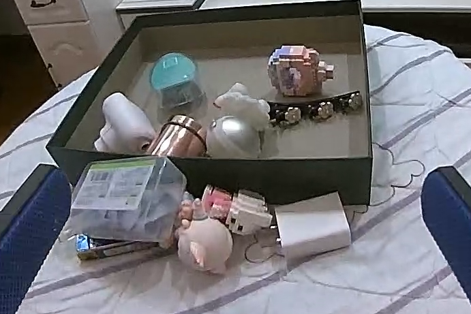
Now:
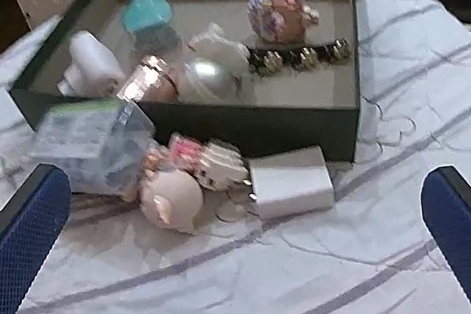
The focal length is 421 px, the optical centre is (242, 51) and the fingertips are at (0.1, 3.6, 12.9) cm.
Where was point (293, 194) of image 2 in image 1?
[314, 236]
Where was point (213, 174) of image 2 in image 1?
[242, 220]
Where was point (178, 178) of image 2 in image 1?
[210, 225]
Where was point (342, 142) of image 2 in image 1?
[358, 187]
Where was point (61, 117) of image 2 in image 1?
[99, 172]
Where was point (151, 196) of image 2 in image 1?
[187, 242]
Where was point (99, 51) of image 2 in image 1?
[130, 110]
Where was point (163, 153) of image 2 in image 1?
[196, 204]
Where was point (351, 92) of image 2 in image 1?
[365, 141]
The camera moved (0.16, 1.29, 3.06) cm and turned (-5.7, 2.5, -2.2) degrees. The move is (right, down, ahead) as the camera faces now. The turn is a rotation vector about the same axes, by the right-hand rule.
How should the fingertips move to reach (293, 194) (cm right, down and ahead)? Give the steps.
Same point in image 1: (314, 236)
Lens distortion: too large to triangulate
Depth by eye ~ 25.0 cm
Right of the camera ~ 3.1 cm
Down from the camera ~ 8.9 cm
From the fingertips = (right, down, depth) - fingertips = (3.1, 8.9, 25.0) - (0.1, 3.6, 12.9) = (3.0, 5.3, 12.1) cm
If I closed now, would that point be between the fingertips? no
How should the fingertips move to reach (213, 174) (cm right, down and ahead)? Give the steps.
Same point in image 1: (242, 220)
Lens distortion: too large to triangulate
Depth by eye ~ 25.8 cm
Right of the camera ~ -1.8 cm
Down from the camera ~ 7.7 cm
From the fingertips = (right, down, depth) - fingertips = (-1.8, 7.7, 25.8) - (0.1, 3.6, 12.9) = (-1.9, 4.1, 12.9) cm
If I closed now, would that point be between the fingertips? no
